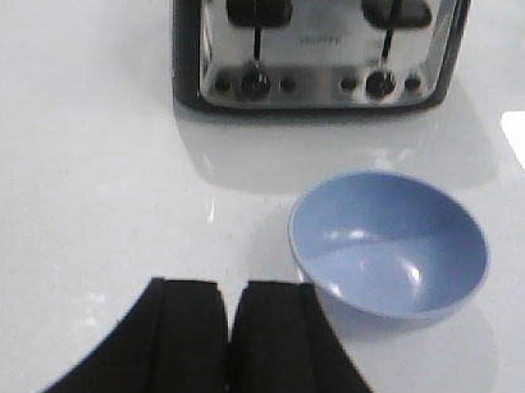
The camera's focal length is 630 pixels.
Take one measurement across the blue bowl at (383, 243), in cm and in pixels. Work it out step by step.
Actual size ≈ 13.2 cm
Edge pixels: (290, 222), (485, 267)
Size in the image = √((485 − 290)² + (267 − 222)²) = 200 px
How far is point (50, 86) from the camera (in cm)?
63.8
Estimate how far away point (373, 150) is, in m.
0.576
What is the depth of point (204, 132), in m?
0.591
